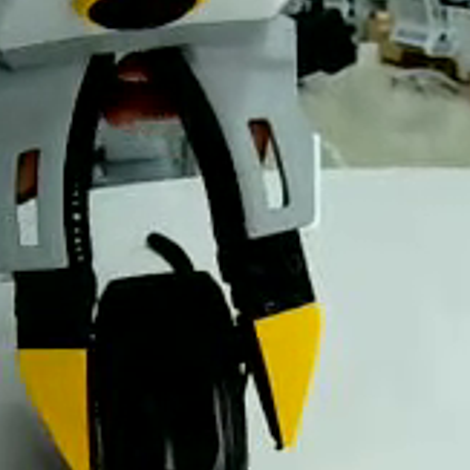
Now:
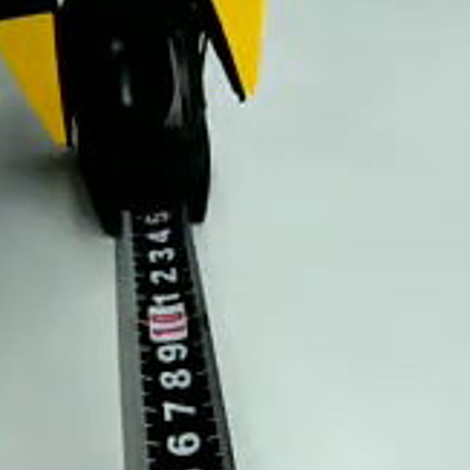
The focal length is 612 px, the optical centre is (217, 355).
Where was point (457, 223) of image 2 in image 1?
out of view
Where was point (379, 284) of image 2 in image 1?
out of view
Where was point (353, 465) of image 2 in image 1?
out of view
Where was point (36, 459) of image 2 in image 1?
out of view
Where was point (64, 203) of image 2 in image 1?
out of view
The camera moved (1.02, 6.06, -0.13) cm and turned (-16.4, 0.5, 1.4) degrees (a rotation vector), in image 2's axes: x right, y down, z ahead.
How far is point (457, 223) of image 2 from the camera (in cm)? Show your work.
In image 1: out of view, so can't triangulate
Depth by eye ≈ 20.9 cm
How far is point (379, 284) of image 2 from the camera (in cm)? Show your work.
In image 1: out of view, so can't triangulate
Depth by eye ≈ 19.2 cm
